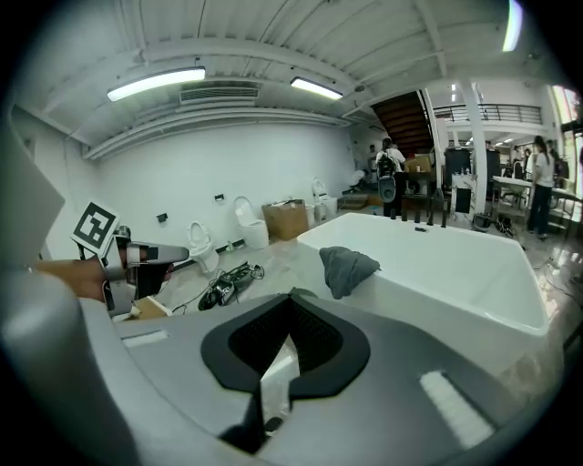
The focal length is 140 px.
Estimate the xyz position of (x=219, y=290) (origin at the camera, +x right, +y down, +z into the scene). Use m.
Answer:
(-0.736, 0.636, 1.236)

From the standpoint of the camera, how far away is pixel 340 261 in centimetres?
64.1

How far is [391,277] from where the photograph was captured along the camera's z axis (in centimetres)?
47.1

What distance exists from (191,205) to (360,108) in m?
4.331

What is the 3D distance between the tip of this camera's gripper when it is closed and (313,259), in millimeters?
839

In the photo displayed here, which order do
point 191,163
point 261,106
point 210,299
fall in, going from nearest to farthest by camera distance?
point 210,299
point 191,163
point 261,106

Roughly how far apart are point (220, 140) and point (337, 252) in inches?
112.18

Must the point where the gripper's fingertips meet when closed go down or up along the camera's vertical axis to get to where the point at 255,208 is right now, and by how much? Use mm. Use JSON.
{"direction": "up", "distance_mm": 462}

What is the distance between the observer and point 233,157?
2399mm

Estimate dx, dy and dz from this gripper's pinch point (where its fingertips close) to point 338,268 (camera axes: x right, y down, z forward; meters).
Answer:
(0.233, 0.147, 0.536)

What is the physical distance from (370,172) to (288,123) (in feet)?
9.459

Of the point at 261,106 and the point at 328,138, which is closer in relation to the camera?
the point at 261,106

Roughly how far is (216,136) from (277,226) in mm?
2116

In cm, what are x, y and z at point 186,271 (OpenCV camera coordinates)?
(-187.6, 76.8, 202.5)

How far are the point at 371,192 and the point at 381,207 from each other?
694 millimetres

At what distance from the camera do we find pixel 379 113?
8.688ft

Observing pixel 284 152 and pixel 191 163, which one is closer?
pixel 191 163

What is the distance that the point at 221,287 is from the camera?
1.316m

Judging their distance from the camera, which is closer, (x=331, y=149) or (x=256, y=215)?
(x=256, y=215)

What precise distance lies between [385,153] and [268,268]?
264.4cm

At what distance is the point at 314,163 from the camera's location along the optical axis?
11.269ft

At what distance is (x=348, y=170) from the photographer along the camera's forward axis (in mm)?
4206

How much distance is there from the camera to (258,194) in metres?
2.791

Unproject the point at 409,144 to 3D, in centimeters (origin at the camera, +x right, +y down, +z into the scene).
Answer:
(337.5, -243.1, 288.3)

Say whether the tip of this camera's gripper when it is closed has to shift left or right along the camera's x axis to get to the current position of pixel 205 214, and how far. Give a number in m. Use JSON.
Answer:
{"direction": "left", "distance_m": 1.617}

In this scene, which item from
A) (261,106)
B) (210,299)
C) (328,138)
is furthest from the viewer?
(328,138)

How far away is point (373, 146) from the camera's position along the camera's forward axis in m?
4.136
